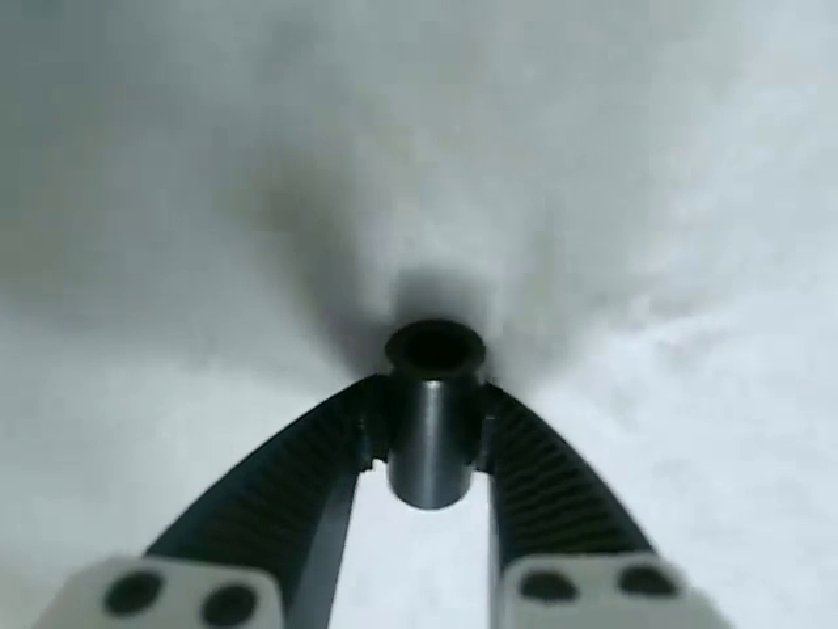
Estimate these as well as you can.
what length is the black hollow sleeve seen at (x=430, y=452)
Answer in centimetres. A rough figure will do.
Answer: roughly 4 cm
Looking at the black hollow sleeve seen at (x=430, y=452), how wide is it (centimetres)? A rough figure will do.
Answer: roughly 2 cm
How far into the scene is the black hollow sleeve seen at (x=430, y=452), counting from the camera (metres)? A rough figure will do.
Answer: roughly 0.12 m
